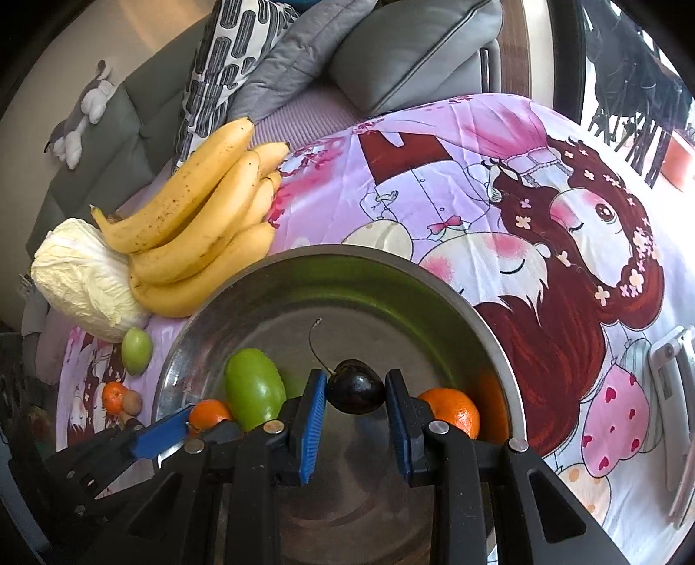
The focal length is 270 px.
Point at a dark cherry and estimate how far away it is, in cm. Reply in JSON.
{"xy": [355, 393], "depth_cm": 11.1}
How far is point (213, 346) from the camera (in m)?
0.182
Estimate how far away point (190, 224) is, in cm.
19.2
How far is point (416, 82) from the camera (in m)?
0.268
